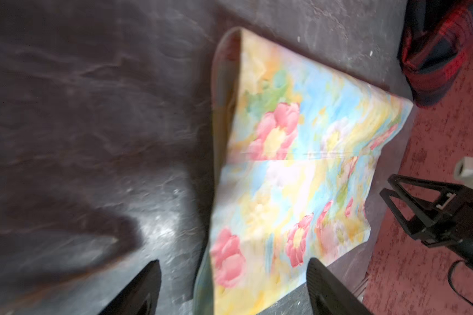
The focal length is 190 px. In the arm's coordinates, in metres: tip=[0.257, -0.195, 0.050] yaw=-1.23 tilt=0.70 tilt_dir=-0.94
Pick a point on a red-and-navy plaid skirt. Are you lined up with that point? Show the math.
Red-and-navy plaid skirt: at (434, 57)
Spot straight below the gripper: (192, 230)
Offset right in the picture ~ 0.417 m
Offset up in the picture ~ 0.146 m
Picture right, in the arm's axes = (cos(yaw), sin(yaw)) = (cos(-1.23), sin(-1.23)) = (0.334, -0.942)
Picture up, in the arm's axes = (-sin(yaw), cos(yaw)) = (0.942, 0.334)
Move = offset right * picture right + offset up * picture up = 0.417 * (0.334, -0.942) + 0.146 * (0.942, 0.334) = (0.277, -0.344) m
Goal = tip + move = (0.257, -0.195) + (0.277, -0.344) = (0.534, -0.539) m
Distance to move = sqrt(0.277**2 + (-0.344)**2) = 0.442 m
Lined up (within 0.02 m)? 0.442 >= 0.02, so no
